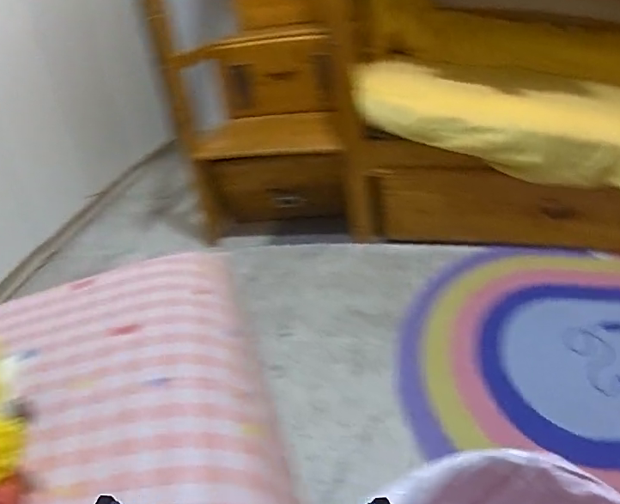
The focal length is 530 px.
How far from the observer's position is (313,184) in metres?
1.522

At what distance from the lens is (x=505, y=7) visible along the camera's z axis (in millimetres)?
2263

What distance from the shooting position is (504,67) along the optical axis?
1848mm

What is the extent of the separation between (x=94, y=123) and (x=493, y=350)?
1695 millimetres

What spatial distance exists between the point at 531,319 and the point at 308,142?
71.9 cm

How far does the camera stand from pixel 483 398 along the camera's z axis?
87.8 cm

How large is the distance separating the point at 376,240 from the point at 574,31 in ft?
5.366

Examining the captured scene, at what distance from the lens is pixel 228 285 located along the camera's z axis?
1.824 feet

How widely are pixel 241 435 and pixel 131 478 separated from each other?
0.268ft

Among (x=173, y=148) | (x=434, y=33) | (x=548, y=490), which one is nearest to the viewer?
(x=548, y=490)

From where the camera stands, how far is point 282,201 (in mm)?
1576

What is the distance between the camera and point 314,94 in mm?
1618

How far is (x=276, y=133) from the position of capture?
150.9 cm

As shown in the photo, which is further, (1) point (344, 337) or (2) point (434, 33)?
(2) point (434, 33)

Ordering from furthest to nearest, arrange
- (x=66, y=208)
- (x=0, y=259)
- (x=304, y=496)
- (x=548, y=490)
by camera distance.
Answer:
(x=66, y=208) → (x=0, y=259) → (x=304, y=496) → (x=548, y=490)

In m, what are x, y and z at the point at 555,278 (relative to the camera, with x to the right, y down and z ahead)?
(0.594, 0.036, 1.192)

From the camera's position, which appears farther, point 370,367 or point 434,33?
point 434,33

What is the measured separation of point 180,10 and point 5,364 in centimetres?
270.3

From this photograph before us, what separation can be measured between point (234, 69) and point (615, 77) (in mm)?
1466

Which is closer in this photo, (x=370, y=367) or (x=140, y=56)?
(x=370, y=367)

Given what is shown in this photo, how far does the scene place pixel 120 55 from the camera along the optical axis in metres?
2.131

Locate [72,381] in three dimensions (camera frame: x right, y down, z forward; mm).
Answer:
(-188, 98, 381)

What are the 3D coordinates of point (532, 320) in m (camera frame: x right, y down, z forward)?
(0.477, 0.124, 1.057)
